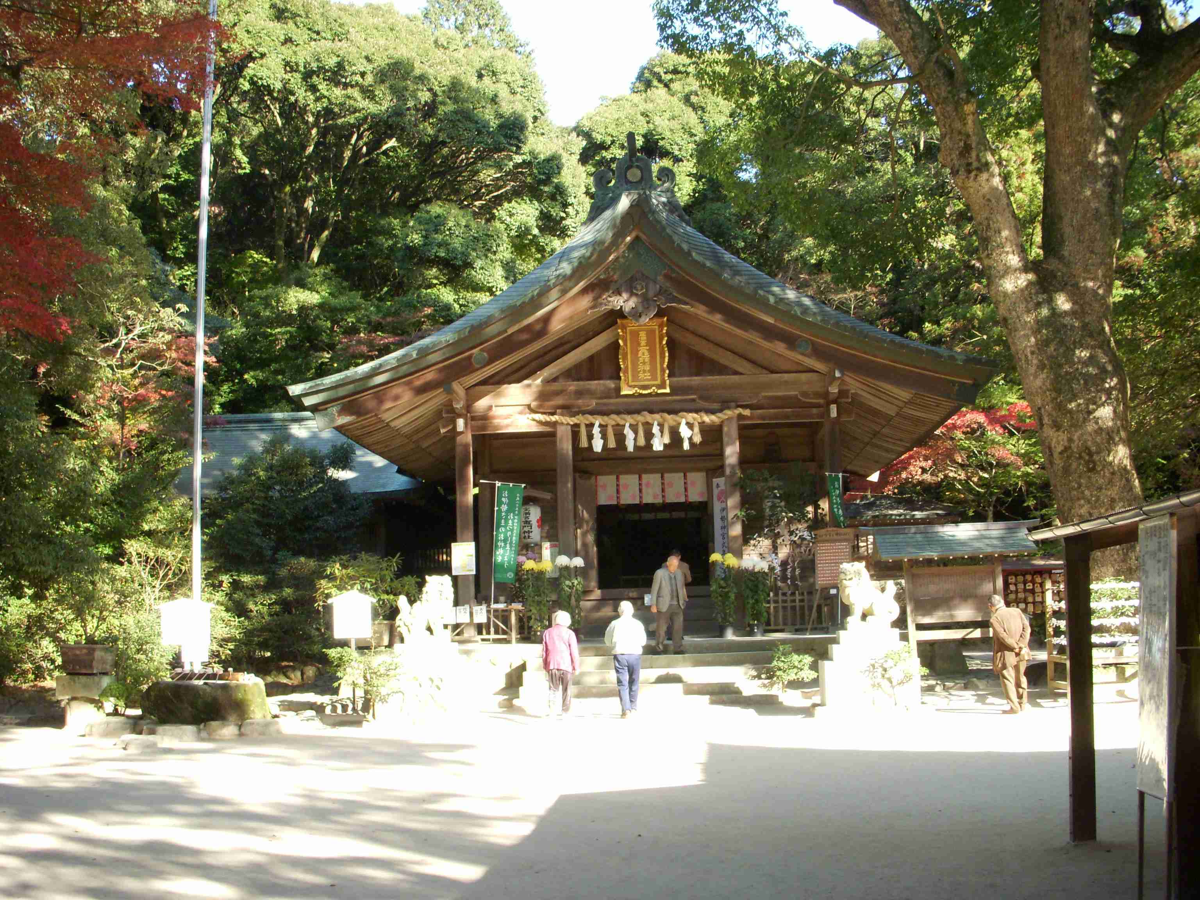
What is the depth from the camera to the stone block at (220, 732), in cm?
1149.2
